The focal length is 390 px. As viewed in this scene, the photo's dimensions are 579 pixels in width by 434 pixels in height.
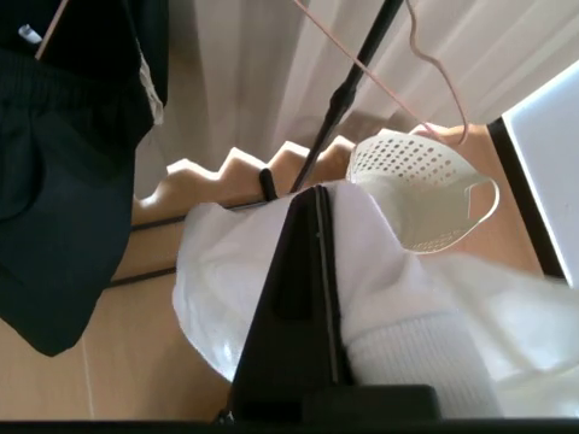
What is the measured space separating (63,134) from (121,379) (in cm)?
98.9

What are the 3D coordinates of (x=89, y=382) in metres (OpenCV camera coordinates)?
(-0.564, 0.469, 1.124)

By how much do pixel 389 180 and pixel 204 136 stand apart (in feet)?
2.249

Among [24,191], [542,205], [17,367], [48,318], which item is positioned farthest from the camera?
[542,205]

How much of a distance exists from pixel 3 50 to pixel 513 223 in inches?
65.06

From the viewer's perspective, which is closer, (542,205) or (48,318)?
(48,318)

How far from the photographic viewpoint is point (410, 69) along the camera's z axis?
43.51 inches

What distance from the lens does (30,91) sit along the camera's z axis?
33.2cm

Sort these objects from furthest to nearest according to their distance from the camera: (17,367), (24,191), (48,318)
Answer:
1. (17,367)
2. (48,318)
3. (24,191)

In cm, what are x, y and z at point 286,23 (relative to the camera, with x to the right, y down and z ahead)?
(-0.6, -38.1, 77.2)

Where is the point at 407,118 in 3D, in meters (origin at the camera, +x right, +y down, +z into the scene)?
(0.423, -0.356, 1.407)

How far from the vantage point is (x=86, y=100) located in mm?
378

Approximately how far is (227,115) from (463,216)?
75.9cm

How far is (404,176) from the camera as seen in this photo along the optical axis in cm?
139.1

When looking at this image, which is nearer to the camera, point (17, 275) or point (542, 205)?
point (17, 275)

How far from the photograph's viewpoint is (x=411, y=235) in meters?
1.333

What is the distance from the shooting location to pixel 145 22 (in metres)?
0.528

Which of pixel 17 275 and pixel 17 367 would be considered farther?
pixel 17 367

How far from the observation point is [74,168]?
0.379m

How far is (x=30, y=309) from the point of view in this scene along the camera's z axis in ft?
1.527

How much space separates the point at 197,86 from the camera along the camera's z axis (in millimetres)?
879

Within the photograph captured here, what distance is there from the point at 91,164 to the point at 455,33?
3.060ft

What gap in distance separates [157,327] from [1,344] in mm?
415
